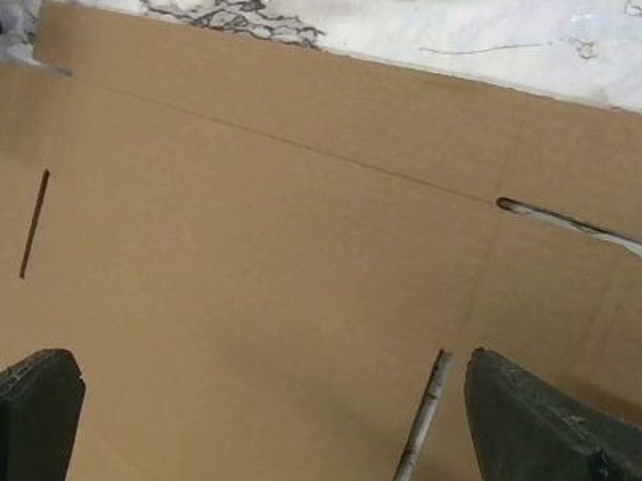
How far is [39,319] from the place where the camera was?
0.956ft

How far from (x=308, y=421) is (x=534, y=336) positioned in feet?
0.243

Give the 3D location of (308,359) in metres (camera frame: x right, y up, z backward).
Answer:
(-0.004, -0.037, -0.214)

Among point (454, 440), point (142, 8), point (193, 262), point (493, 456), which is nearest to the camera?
point (493, 456)

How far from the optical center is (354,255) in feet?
0.687

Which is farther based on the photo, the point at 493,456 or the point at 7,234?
the point at 7,234

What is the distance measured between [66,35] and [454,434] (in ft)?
0.761

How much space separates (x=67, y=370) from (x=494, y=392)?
84mm

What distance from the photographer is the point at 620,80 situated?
0.175 metres

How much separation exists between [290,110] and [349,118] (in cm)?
2.3

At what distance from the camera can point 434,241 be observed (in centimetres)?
19.6

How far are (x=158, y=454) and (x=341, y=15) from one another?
0.164m

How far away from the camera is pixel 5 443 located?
107 mm

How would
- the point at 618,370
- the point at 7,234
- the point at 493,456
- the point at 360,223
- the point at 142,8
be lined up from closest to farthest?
the point at 493,456, the point at 618,370, the point at 360,223, the point at 142,8, the point at 7,234

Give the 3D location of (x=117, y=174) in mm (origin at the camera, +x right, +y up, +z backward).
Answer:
(-81, 26, -272)

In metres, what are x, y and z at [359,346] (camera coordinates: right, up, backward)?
(0.011, -0.032, -0.205)

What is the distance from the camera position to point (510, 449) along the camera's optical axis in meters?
0.117

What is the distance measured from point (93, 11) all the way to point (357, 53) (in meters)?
0.133

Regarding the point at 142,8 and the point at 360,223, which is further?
the point at 142,8

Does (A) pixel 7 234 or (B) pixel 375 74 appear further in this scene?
(A) pixel 7 234

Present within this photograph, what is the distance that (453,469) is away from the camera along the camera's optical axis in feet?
0.604

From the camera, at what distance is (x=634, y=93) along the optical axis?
0.173 meters

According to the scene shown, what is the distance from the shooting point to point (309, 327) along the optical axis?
21.5 centimetres
